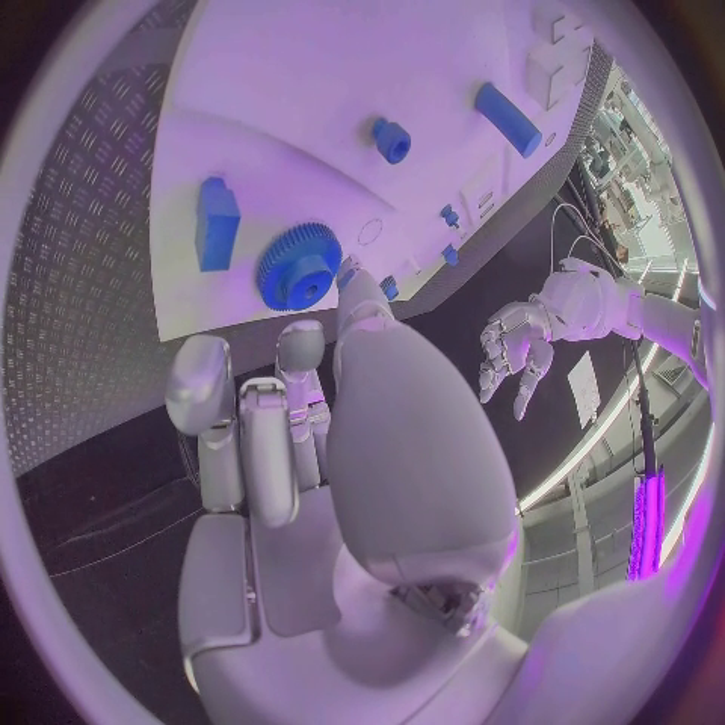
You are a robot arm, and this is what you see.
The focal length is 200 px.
Prompt: Find a blue block and give the pixel. Answer "unknown" if you can't see it.
Response: column 216, row 222

Prompt: The surface at column 271, row 295 — depth (centimetres)? A rough figure will do. Don't use digits.
Response: twelve centimetres

